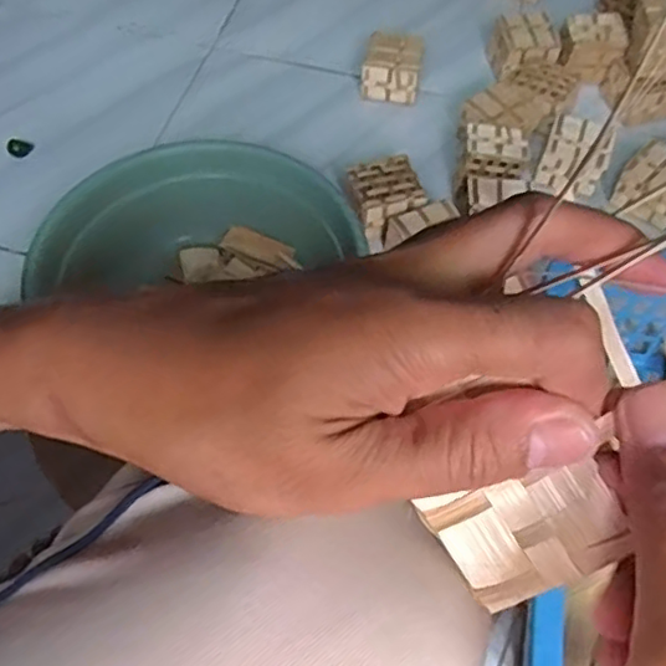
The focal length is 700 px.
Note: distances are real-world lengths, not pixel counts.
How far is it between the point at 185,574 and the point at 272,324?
0.072 m

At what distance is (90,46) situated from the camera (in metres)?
0.923

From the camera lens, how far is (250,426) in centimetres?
17.1

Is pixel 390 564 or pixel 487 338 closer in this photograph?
pixel 487 338

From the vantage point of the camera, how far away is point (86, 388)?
0.181 m

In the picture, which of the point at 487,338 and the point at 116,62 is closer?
the point at 487,338

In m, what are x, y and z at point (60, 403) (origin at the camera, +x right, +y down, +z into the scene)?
(-0.071, 0.018, 0.182)

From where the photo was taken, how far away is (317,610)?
17.6 cm

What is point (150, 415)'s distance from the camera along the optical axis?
0.178 m

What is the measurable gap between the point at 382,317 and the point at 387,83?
0.758m

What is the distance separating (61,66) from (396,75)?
430 millimetres

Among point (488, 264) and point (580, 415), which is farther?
point (488, 264)

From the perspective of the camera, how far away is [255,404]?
171 millimetres

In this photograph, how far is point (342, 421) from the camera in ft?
0.571

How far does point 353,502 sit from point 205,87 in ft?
2.669

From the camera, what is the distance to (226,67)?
908 millimetres

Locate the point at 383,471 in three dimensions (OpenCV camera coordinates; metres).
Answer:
(0.012, 0.034, 0.172)

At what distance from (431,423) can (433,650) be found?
0.062 m

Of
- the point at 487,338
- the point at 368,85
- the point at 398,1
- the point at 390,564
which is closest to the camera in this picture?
the point at 487,338

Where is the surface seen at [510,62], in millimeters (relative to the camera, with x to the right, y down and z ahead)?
(220, -336, 872)

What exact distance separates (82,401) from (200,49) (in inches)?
33.34

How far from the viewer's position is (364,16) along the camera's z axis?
95.9 cm

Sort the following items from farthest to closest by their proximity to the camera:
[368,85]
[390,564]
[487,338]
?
[368,85]
[390,564]
[487,338]
